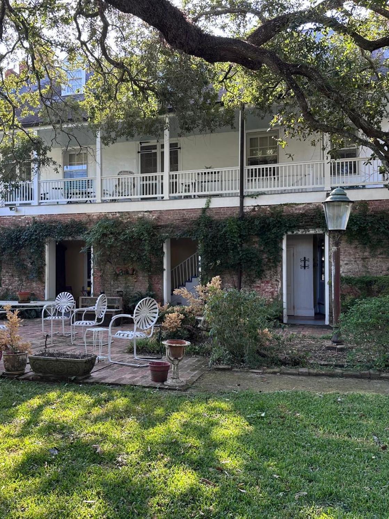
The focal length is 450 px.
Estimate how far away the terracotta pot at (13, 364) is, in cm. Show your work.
Opposite edges: (2, 359), (27, 359)
Real size ≈ 35.3 cm
Apparent size = 27 - 2 = 25 px
Distance from the camera = focal length · real size / apparent size = 450 · 35.3 / 25 = 635.4 cm
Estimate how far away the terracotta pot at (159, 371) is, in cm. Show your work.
Opposite edges: (159, 360), (159, 382)
Real size ≈ 28.9 cm
Apparent size = 382 - 360 = 22 px
Distance from the camera = focal length · real size / apparent size = 450 · 28.9 / 22 = 591.1 cm
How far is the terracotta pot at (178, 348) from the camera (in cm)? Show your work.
Opposite edges: (162, 343), (190, 343)
Real size ≈ 37.0 cm
Apparent size = 190 - 162 = 28 px
Distance from the camera = focal length · real size / apparent size = 450 · 37.0 / 28 = 594.6 cm
